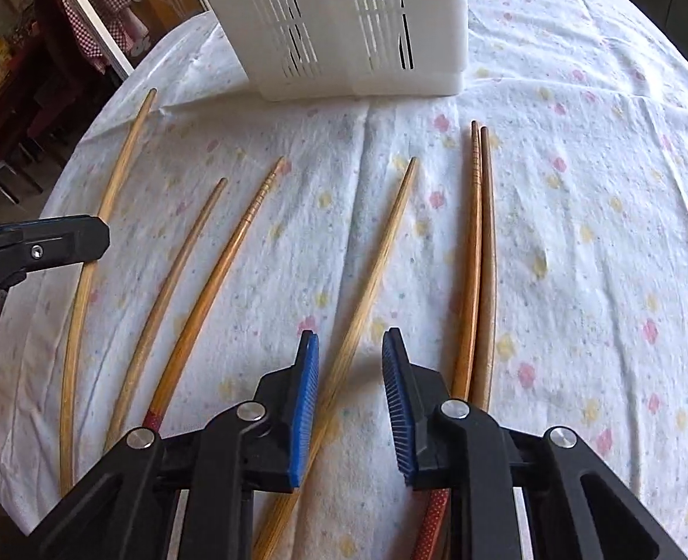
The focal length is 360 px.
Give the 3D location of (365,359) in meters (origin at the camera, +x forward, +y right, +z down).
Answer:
(0.135, 0.008, 0.030)

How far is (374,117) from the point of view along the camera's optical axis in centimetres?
18.4

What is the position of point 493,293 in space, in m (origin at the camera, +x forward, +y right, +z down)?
(0.129, 0.057, 0.006)

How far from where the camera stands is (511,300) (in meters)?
0.131

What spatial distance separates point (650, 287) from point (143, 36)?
1.429 metres

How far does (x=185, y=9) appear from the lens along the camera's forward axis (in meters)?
1.115

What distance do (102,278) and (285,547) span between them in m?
0.181

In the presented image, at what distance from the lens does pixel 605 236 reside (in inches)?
5.07

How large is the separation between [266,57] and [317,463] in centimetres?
21.0

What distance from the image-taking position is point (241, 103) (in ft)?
0.733

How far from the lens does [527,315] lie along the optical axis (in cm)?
12.6

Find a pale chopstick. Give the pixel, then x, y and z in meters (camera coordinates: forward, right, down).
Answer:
(377, 268), at (0.145, 0.013, -0.005)

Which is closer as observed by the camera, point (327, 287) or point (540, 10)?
point (327, 287)

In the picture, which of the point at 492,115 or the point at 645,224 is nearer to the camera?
the point at 645,224

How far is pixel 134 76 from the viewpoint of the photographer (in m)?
0.321

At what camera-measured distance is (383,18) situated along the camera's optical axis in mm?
143

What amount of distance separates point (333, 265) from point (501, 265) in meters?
0.071

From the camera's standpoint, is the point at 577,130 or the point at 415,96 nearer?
the point at 577,130
